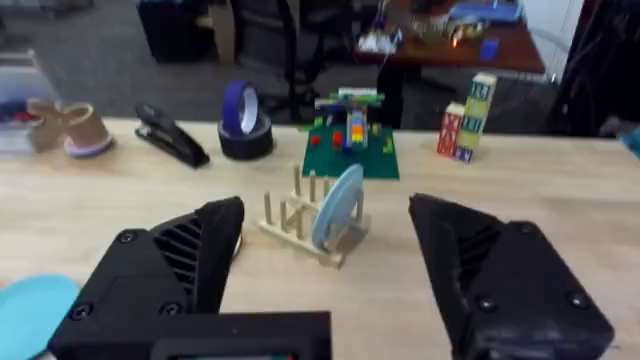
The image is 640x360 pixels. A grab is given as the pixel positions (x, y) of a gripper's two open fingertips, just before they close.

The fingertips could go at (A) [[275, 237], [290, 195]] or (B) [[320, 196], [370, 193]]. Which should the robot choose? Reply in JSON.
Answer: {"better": "B", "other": "off_balance"}

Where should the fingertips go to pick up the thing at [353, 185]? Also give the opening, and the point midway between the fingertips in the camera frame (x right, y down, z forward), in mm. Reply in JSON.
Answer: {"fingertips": [[303, 204], [368, 204]], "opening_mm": 74, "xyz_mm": [13, 34, 414]}

